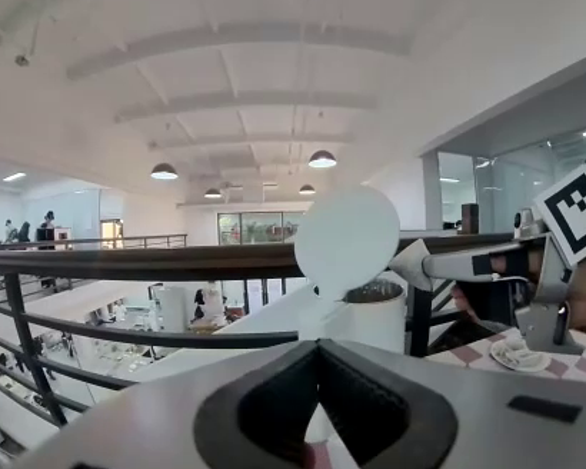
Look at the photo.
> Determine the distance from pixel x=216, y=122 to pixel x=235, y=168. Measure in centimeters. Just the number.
156.4
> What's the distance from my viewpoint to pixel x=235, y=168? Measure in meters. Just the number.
5.905
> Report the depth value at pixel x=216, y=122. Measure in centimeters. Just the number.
449.4
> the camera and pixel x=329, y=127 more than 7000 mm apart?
no
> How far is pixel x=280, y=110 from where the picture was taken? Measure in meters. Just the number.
4.223
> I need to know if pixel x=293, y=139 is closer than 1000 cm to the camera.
yes
